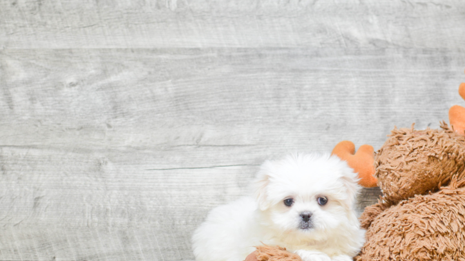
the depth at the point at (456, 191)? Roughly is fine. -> 99 centimetres
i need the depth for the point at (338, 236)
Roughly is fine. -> 98 centimetres
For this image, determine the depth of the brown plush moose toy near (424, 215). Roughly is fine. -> 98 centimetres
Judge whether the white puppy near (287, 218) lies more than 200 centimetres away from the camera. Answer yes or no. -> no
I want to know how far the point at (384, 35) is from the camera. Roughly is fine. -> 113 centimetres
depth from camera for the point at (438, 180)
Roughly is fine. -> 100 centimetres
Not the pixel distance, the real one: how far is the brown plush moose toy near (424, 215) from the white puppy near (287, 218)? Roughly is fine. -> 17 centimetres
